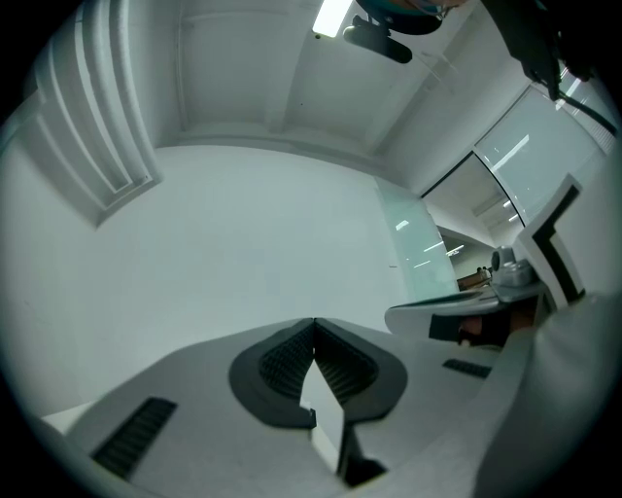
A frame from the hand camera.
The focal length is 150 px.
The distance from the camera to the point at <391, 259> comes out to 106.7 cm.
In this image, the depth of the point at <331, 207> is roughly 107.8 cm.
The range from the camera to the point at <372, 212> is 122.9 cm.
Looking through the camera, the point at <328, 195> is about 112.5 cm away.
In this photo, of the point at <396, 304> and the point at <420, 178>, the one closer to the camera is the point at <396, 304>.
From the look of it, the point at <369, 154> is 209.1 cm from the camera.
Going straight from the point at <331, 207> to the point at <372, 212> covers 41.7 cm.
